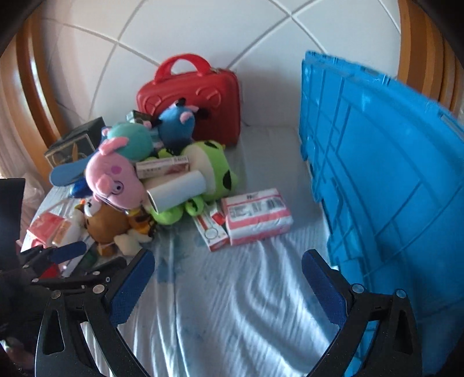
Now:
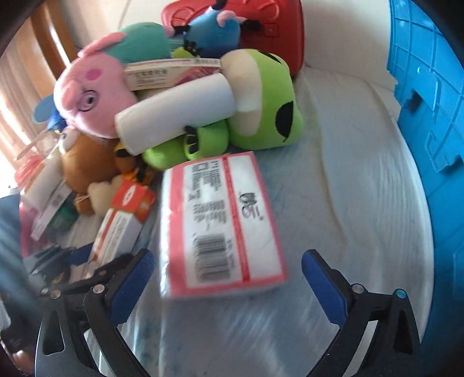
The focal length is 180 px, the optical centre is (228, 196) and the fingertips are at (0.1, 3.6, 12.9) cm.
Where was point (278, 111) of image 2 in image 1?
[223, 178]
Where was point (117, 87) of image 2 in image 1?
[131, 178]
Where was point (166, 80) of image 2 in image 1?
[159, 172]
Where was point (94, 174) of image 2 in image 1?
[116, 229]
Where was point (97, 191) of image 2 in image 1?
[121, 242]
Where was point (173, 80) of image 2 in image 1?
[163, 171]
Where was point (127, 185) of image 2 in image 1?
[143, 235]
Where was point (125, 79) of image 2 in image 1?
[135, 172]
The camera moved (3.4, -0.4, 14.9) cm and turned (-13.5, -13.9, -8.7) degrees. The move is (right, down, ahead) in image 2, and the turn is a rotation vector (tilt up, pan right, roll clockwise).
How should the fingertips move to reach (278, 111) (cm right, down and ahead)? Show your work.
In image 1: (223, 178)
Lens distortion: too large to triangulate
Depth ≈ 17.9 cm
Right of the camera ≈ 5.6 cm
Down from the camera ≈ -9.6 cm
Offset = (right, down, depth) − fingertips = (5.6, -9.6, 17.9) − (0.1, 3.6, 12.9) = (5.5, -13.2, 5.0) cm
If I closed now, would that point be between the fingertips? no
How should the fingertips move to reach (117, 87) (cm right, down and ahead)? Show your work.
In image 1: (131, 178)
Lens distortion: too large to triangulate
Depth ≈ 14.7 cm
Right of the camera ≈ -12.7 cm
Down from the camera ≈ -12.5 cm
Offset = (right, down, depth) − fingertips = (-12.7, -12.5, 14.7) − (0.1, 3.6, 12.9) = (-12.8, -16.1, 1.8) cm
If I closed now, would that point be between the fingertips? no
